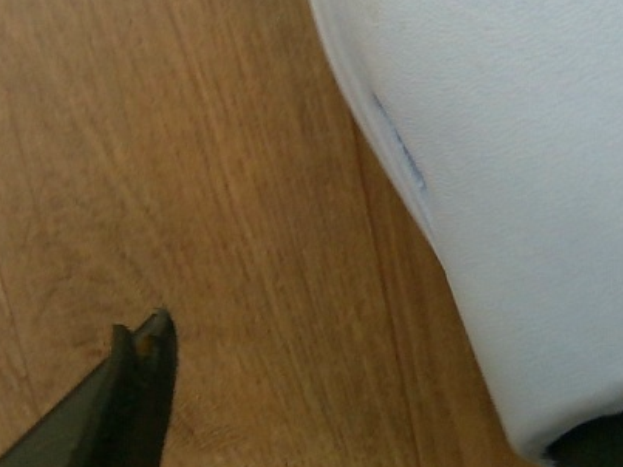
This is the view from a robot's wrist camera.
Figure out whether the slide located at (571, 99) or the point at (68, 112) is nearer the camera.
slide located at (571, 99)
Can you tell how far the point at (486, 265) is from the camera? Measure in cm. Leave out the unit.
7.8
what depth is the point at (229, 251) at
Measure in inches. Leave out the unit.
5.9
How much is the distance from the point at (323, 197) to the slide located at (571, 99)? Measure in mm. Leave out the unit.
77
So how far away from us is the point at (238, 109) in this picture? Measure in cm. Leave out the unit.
14.2
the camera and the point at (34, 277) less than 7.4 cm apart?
Nope
